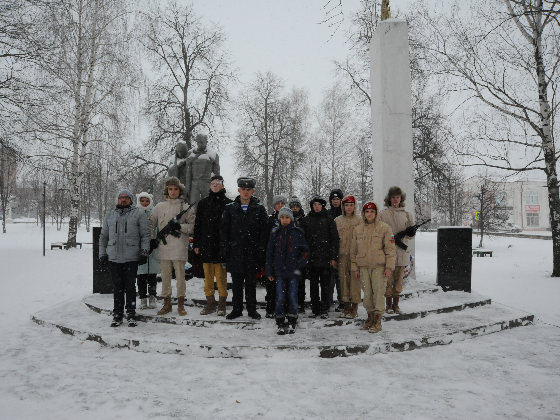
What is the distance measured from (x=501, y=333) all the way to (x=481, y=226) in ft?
62.3

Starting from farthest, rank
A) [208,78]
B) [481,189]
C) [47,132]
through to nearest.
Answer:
[481,189], [208,78], [47,132]

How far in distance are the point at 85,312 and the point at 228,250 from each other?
276 cm

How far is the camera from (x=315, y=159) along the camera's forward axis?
23.3 meters

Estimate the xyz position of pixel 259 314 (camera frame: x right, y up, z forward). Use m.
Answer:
(-0.29, -1.44, 4.67)

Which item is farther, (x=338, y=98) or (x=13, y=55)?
(x=338, y=98)

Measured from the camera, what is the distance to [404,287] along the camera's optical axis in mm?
6301

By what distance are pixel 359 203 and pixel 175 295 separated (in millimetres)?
18829

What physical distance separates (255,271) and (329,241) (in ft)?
3.54

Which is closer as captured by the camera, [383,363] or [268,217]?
[383,363]

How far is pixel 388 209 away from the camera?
5.17m

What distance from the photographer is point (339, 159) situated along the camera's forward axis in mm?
21709

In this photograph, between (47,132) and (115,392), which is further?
(47,132)

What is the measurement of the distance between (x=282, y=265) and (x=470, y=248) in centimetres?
422

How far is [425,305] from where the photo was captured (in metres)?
5.31

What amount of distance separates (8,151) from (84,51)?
6.86m

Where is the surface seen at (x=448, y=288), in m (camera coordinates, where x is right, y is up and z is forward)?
(3.19, -1.50, 6.45)

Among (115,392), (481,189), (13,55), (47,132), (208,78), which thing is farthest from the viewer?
(481,189)

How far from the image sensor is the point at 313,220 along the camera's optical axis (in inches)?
189

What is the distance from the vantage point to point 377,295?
166 inches

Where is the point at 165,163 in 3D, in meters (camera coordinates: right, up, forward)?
(-5.32, 2.15, 15.63)

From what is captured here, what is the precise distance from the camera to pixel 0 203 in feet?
112

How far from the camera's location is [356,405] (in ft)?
8.97
